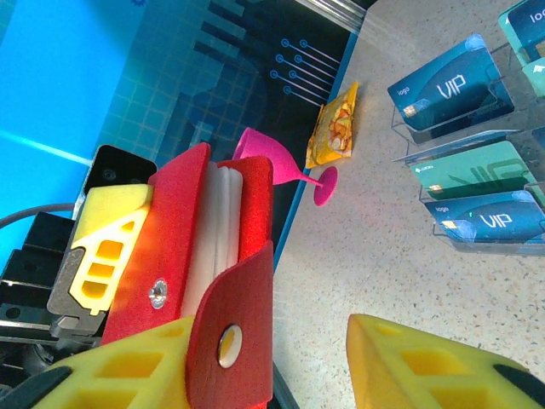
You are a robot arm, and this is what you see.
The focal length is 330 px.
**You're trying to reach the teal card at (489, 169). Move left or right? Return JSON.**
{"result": "right"}

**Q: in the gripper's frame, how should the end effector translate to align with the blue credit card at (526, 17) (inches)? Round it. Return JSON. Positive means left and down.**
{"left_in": -5, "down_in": -3}

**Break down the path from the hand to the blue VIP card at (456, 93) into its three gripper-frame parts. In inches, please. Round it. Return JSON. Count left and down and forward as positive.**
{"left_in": -5, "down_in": -2, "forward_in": 7}

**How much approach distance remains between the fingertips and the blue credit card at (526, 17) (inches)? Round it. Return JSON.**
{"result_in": 5}

